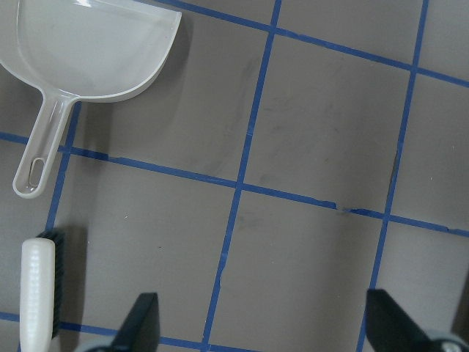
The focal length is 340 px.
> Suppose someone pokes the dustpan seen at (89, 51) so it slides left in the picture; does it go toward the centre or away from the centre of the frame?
away from the centre
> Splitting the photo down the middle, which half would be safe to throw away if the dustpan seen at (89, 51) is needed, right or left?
right
